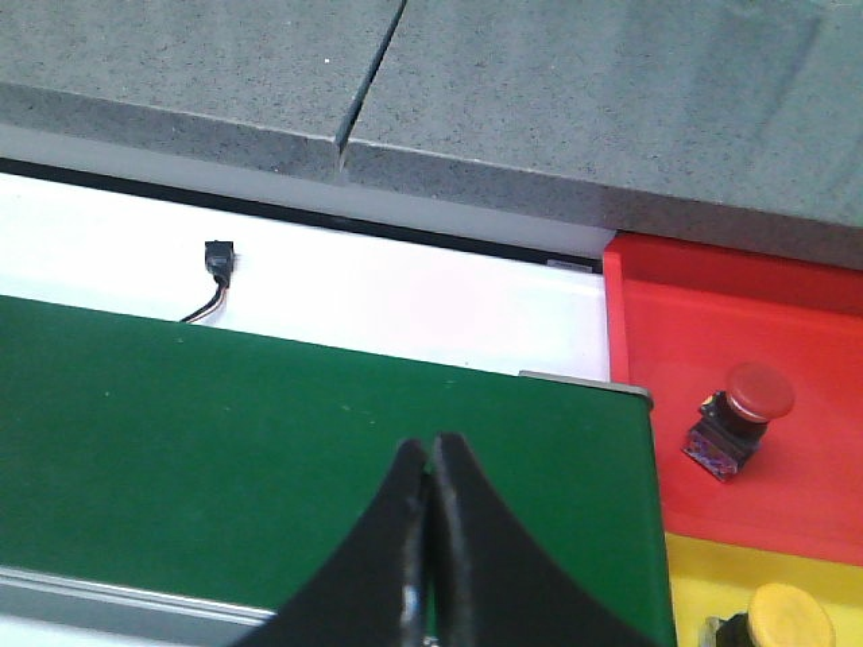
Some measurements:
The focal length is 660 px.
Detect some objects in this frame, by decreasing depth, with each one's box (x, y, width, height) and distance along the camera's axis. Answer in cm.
- black cable connector: [181, 241, 54, 81]; 50.5 cm
- yellow bin: [666, 534, 197, 113]; 38.1 cm
- green board: [0, 298, 674, 349]; 33.3 cm

